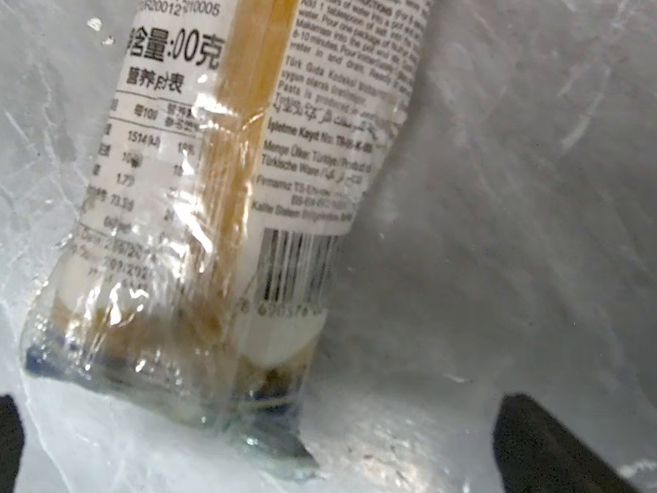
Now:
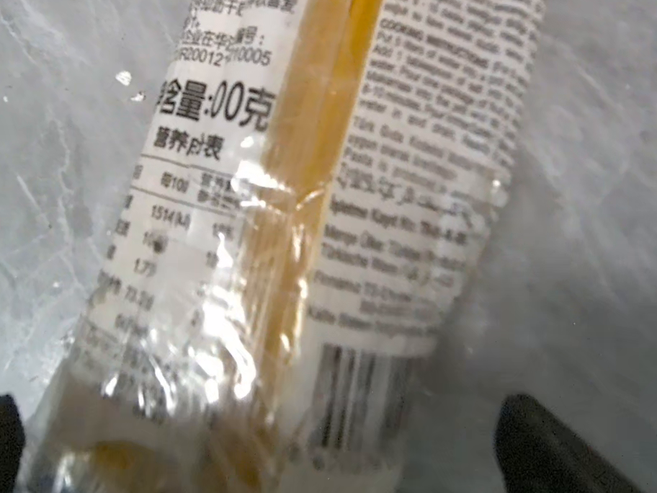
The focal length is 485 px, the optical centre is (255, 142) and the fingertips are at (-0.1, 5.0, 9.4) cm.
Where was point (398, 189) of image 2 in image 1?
[319, 111]
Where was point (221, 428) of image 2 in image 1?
[190, 292]
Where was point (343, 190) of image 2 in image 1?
[278, 114]
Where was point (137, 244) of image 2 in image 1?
[118, 162]
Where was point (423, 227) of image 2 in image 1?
[339, 140]
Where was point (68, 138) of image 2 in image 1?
[48, 78]
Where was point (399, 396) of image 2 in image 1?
[321, 263]
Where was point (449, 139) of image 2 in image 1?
[359, 72]
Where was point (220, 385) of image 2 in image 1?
[188, 261]
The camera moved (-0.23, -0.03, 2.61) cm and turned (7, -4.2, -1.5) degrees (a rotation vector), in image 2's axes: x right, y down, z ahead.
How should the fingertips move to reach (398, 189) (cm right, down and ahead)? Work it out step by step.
Match in image 1: (319, 111)
Lens distortion: small
Corrected for the turn = (319, 111) rotated by (-7, 4.2, 1.5) degrees = (356, 173)
Parallax in x = 356 − 398 = -42 px
Pixels from centre = 356 − 255 = 101 px
Depth = (focal length × move right − pixels from centre × move ahead) ÷ parallax = (485 × (-0.23) − 101 × 2.61) ÷ (-42) = (-111.55 − 263.61) ÷ (-42) = -375.16 ÷ (-42) = 8.9 cm
Right of the camera = (x − centre x) × depth ÷ focal length = (398 − 255) × 8.9 ÷ 485 = 2.6 cm
Down from the camera = (y − centre y) × depth ÷ focal length = (189 − 142) × 8.9 ÷ 485 = 0.9 cm
Offset = (right, down, depth) − fingertips = (2.6, 0.9, 8.9) − (-0.1, 5.0, 9.4) = (2.7, -4.1, -0.5) cm
Between the fingers? no
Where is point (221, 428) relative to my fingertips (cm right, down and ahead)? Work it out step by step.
Match in image 1: (190, 292)
Lens distortion: small
Corrected for the turn = (190, 292) rotated by (-7, 4.2, 1.5) degrees = (219, 357)
Parallax in y = 357 − 428 = -71 px
Pixels from centre = 357 − 142 = 215 px
Depth = (focal length × move down − pixels from centre × move ahead) ÷ parallax = (485 × (-0.03) − 215 × 2.61) ÷ (-71) = (-14.55 − 561.15) ÷ (-71) = -575.7 ÷ (-71) = 8.1 cm
Right of the camera ≈ -0.6 cm
Down from the camera ≈ 4.5 cm
Offset = (right, down, depth) − fingertips = (-0.6, 4.5, 8.1) − (-0.1, 5.0, 9.4) = (-0.5, -0.5, -1.3) cm
Between the fingers? maybe
